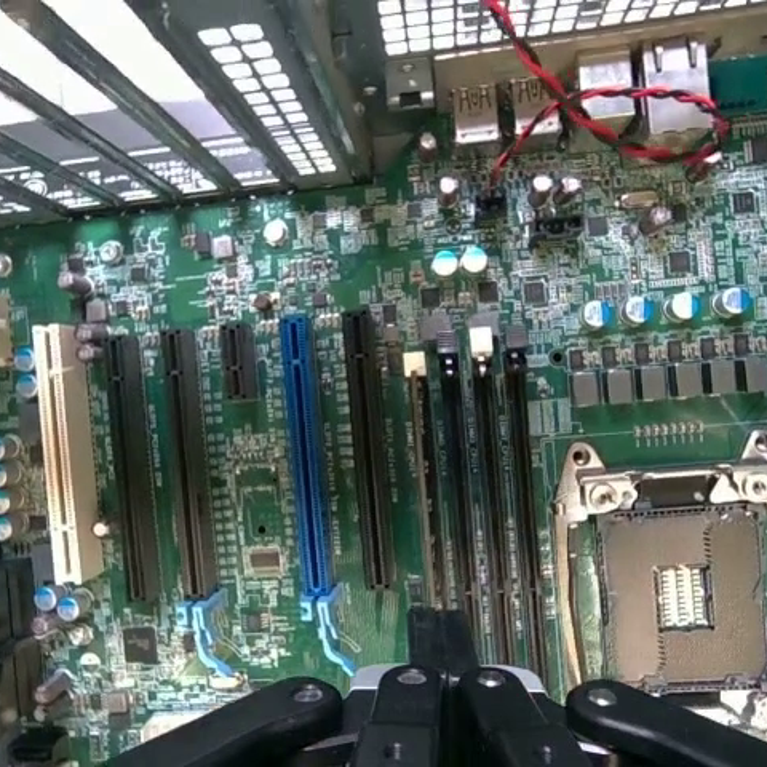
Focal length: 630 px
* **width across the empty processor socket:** 4.9 centimetres
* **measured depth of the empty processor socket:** 20.0 centimetres
